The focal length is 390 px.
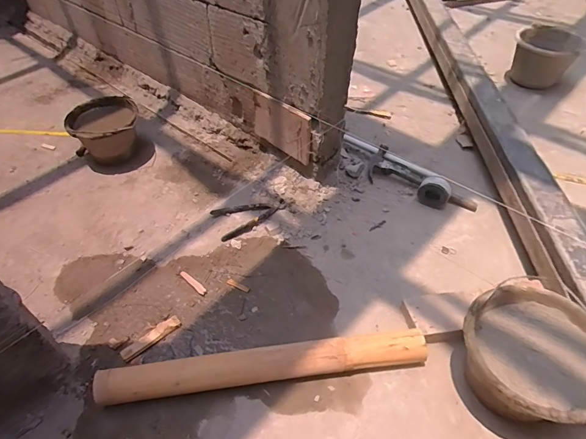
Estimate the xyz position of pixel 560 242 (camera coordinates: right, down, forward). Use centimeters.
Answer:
(57.8, 5.1, 91.2)

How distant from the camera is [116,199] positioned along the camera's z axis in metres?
1.184

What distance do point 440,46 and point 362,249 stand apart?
103.7cm

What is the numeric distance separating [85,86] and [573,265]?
6.250ft

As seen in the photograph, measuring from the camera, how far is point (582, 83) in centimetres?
160.6

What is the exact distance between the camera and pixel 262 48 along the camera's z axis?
1.076 meters

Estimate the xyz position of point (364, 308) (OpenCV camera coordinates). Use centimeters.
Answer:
(16.4, 21.0, 94.3)

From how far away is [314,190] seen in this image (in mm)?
1179

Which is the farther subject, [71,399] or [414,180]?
[414,180]

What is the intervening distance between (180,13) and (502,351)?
1245 mm

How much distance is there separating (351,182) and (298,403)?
671mm

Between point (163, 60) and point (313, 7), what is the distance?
0.764 m

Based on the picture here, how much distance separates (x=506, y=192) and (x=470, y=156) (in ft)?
0.770

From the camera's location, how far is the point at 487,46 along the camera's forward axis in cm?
181.4

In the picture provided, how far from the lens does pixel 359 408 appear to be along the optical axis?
79.0cm

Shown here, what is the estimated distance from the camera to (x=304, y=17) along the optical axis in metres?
0.912

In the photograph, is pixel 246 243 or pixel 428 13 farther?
pixel 428 13

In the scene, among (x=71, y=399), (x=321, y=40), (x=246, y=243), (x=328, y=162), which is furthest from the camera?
(x=328, y=162)

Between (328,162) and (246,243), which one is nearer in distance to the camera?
(246,243)

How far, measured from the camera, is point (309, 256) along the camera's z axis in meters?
1.038

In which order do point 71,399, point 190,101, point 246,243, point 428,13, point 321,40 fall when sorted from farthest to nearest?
point 428,13
point 190,101
point 246,243
point 321,40
point 71,399

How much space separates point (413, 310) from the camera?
0.885 m

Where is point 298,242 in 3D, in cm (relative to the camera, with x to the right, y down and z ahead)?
(1.3, 6.2, 107.1)
